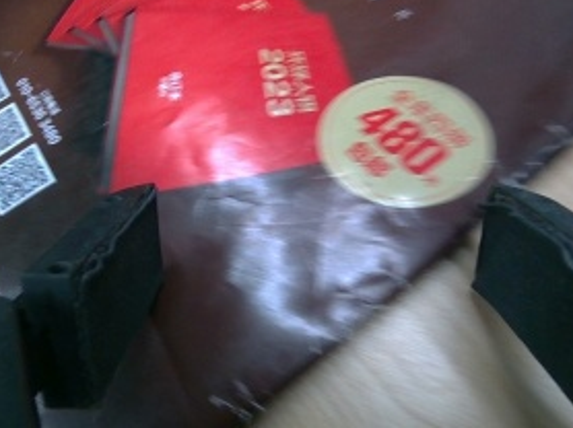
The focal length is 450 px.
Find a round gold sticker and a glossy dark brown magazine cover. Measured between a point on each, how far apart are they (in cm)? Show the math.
Round gold sticker: at (405, 130), depth ~ 11.7 cm
Glossy dark brown magazine cover: at (326, 124), depth ~ 12.0 cm
Gap in the image plane ~ 2.0 cm
Depth gap = 12.0 - 11.7 = 0.3 cm
Total distance = sqrt(gap in the image plane**2 + depth gap**2) = sqrt(2.0**2 + 0.3**2) = 2.0 cm
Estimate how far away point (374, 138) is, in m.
0.12
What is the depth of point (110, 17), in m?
0.15
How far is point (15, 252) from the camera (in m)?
0.10
